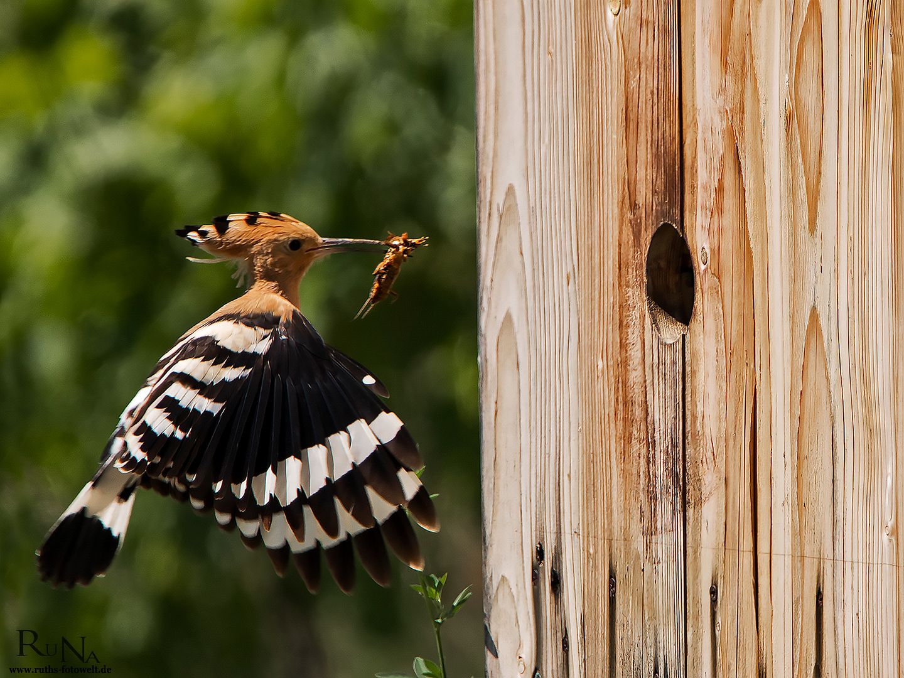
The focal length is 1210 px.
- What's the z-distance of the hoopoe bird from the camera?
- 62.9 cm
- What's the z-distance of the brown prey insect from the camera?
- 69.3 cm
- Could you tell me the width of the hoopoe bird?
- 17.2 cm
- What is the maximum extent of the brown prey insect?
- 5.4 cm
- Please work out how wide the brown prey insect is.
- 1.2 cm
